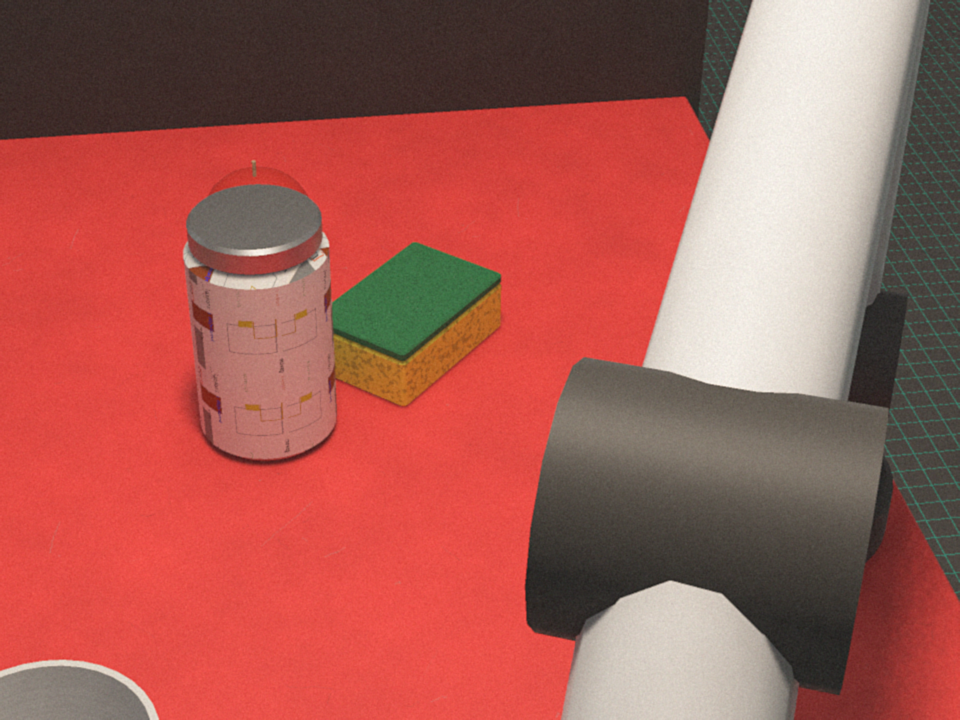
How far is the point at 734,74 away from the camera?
2.085ft

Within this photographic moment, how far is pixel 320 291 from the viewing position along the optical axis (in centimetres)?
89.1

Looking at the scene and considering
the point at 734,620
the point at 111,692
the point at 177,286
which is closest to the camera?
the point at 734,620

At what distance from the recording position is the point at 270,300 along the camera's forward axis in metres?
0.87

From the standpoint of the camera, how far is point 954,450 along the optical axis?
7.440 feet

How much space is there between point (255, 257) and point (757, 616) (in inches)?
17.24

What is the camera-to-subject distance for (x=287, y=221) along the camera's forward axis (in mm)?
880

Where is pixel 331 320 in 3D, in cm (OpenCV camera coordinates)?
(-7.9, -2.1, 91.7)

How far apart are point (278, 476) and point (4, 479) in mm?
145

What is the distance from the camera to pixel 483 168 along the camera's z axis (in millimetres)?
1198

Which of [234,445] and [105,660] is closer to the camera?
[105,660]

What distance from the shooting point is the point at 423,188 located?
3.855 feet

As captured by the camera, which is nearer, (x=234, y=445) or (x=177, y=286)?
(x=234, y=445)

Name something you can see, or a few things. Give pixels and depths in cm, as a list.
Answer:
- jar (261, 320): 87.6 cm

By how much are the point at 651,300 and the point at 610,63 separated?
266mm

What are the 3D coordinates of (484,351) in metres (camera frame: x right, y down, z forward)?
(0.003, -0.005, 1.021)

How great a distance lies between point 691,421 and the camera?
19.43 inches

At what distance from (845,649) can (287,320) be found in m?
0.46
